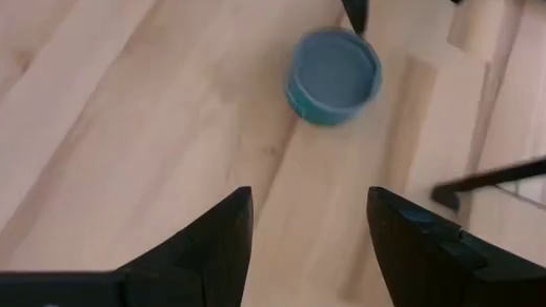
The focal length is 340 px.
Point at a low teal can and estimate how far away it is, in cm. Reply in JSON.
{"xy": [335, 72], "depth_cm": 24.5}
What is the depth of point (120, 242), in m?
0.219
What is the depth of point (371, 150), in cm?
26.5
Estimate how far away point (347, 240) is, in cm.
24.3
